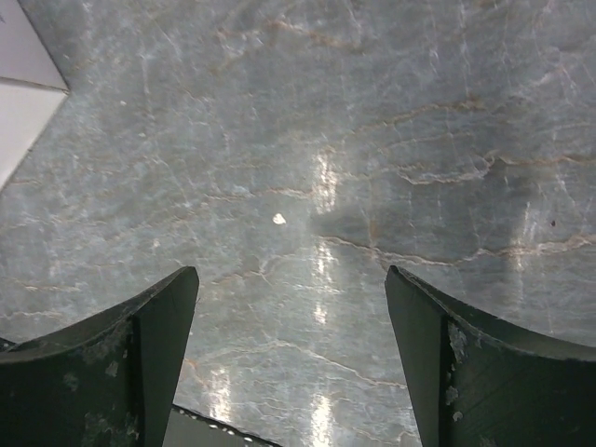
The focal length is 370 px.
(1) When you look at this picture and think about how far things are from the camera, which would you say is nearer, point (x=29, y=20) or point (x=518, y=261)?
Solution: point (x=518, y=261)
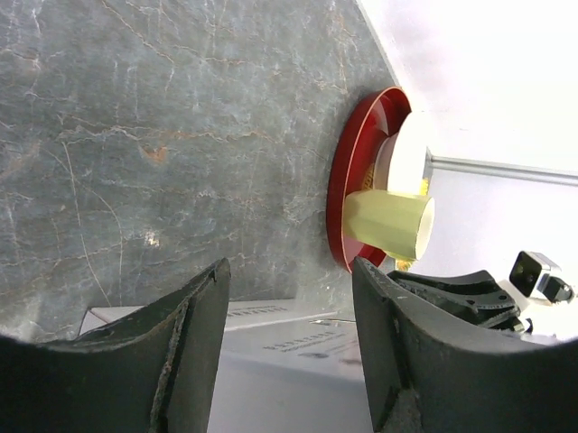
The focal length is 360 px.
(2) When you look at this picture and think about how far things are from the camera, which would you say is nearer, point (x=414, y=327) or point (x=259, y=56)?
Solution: point (x=414, y=327)
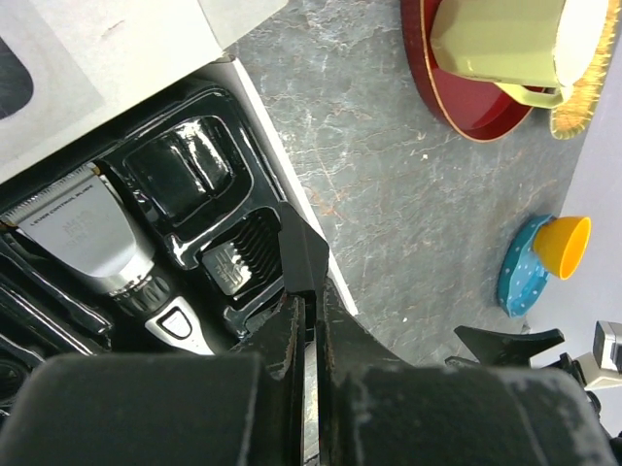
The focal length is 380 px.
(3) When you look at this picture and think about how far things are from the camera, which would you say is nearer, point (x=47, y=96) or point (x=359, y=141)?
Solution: point (x=47, y=96)
